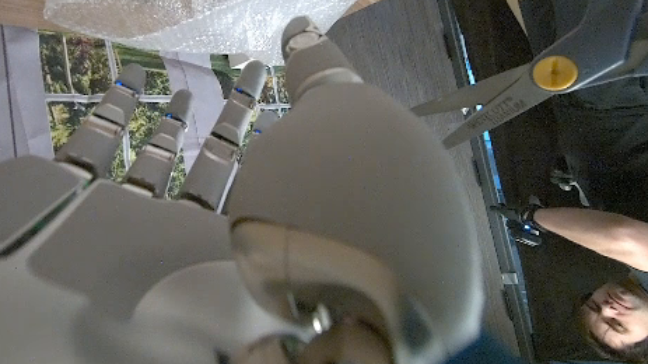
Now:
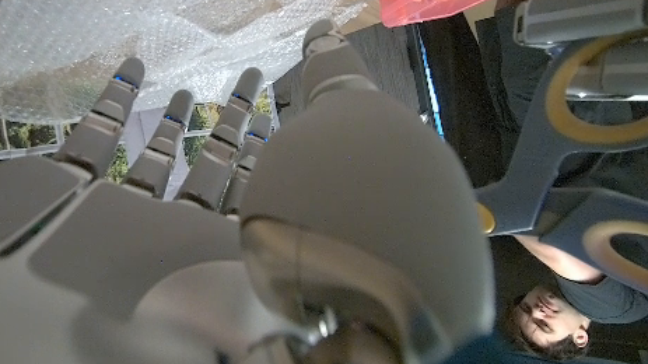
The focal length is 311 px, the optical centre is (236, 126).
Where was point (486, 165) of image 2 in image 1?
[535, 156]
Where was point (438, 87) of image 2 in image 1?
[479, 75]
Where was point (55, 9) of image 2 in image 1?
out of view
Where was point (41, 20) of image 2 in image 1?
out of view
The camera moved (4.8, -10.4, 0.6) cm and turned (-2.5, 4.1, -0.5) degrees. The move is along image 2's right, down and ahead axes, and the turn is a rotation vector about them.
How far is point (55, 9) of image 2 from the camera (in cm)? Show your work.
In image 1: out of view, so can't triangulate
Depth by eye ≈ 23.6 cm
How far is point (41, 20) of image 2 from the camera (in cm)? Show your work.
In image 1: out of view, so can't triangulate
Depth by eye ≈ 24.6 cm
